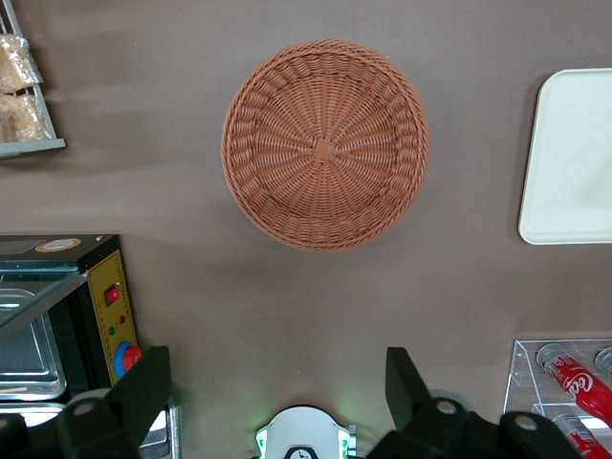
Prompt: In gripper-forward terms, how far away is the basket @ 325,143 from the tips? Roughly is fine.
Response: 42 cm

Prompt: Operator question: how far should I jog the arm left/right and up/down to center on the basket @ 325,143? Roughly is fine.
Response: Right: 4 cm; up: 12 cm

